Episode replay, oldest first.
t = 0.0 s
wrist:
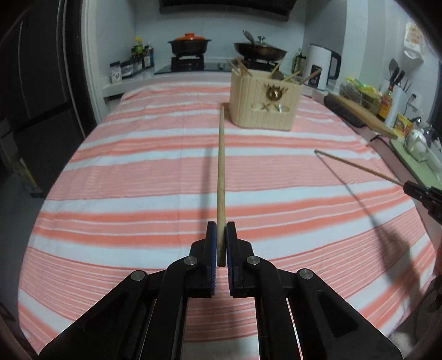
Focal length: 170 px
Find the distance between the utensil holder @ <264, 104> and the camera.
34.7 cm
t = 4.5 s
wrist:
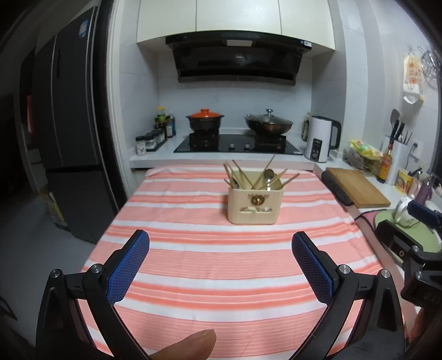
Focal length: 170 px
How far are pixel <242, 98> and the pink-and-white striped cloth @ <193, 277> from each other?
126.2 cm
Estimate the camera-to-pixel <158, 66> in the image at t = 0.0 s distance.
93.5 cm
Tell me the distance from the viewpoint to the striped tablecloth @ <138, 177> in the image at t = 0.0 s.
25.8 cm
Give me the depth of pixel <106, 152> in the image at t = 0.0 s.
30.0 cm
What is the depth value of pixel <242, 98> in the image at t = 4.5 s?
122.1 cm
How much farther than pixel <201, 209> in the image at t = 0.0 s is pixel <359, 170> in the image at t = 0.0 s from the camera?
8.4 cm
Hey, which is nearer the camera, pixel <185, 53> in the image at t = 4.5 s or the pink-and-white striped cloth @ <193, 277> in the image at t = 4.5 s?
The pink-and-white striped cloth @ <193, 277> in the image at t = 4.5 s
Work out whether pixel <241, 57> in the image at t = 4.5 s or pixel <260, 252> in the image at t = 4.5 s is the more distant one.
Pixel <241, 57> in the image at t = 4.5 s
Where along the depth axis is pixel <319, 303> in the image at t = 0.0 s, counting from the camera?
4.8 cm
